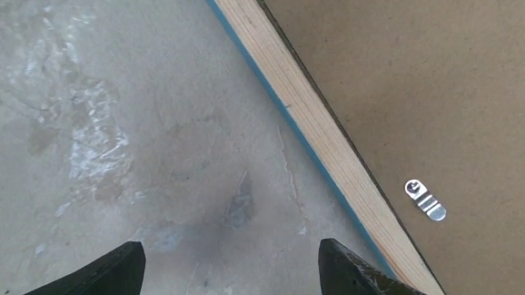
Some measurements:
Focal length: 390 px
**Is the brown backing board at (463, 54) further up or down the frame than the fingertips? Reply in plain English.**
The brown backing board at (463, 54) is further up in the frame.

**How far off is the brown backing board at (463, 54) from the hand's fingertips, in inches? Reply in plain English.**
Distance is 5.4 inches.

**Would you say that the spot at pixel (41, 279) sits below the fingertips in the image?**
Yes.

